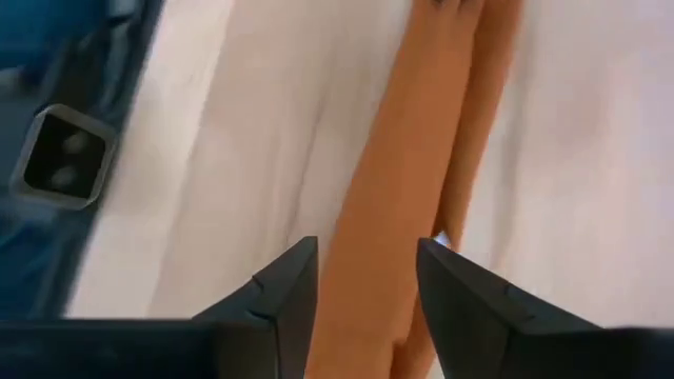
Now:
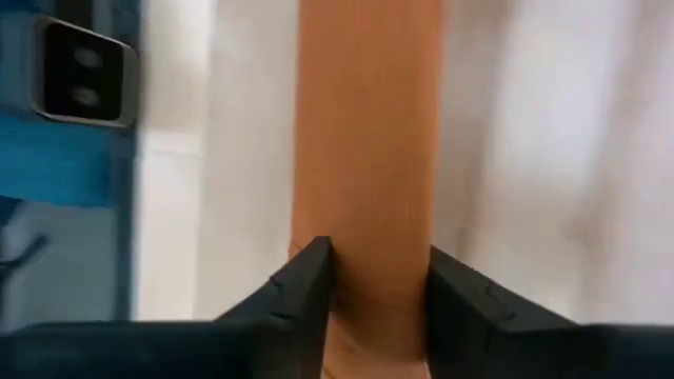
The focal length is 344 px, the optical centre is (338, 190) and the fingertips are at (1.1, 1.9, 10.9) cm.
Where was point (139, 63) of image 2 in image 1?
[115, 152]
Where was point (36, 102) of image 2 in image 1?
[23, 178]
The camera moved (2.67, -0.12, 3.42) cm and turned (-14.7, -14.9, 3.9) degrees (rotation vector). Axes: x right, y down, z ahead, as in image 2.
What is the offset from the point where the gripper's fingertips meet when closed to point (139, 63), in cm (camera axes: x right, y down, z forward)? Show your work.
In image 1: (115, 152)
Lens distortion: small
With the camera's turn undone = (115, 152) rotated by (14.7, 14.9, -3.9) degrees = (213, 80)
Disparity in x = 213 - 139 = 74 px
Pixels from centre = 213 - 338 = -125 px
Depth = (focal length × move right - pixels from centre × move ahead) / disparity = (344 × 2.67 - (-125) × 3.42) / 74 = (918.48 - (-427.5)) / 74 = 1345.98 / 74 = 18.2 cm
Right of the camera = (x - centre x) × depth / focal length = (139 - 338) × 18.2 / 344 = -10.5 cm
Down from the camera = (y - centre y) × depth / focal length = (63 - 190) × 18.2 / 344 = -6.7 cm
Offset = (right, down, depth) - fingertips = (-10.5, -6.7, 18.2) - (1.1, 1.9, 10.9) = (-11.6, -8.6, 7.3) cm
Between the fingers? no
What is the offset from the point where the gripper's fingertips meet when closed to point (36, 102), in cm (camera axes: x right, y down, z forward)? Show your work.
In image 1: (23, 178)
Lens distortion: small
With the camera's turn undone = (23, 178) rotated by (14.7, 14.9, -3.9) degrees = (149, 113)
Disparity in x = 149 - 36 = 113 px
Pixels from centre = 149 - 338 = -189 px
Depth = (focal length × move right - pixels from centre × move ahead) / disparity = (344 × 2.67 - (-189) × 3.42) / 113 = (918.48 - (-646.38)) / 113 = 1564.86 / 113 = 13.8 cm
Right of the camera ≈ -12.3 cm
Down from the camera ≈ -3.6 cm
Offset = (right, down, depth) - fingertips = (-12.3, -3.6, 13.8) - (1.1, 1.9, 10.9) = (-13.4, -5.5, 2.9) cm
Between the fingers? no
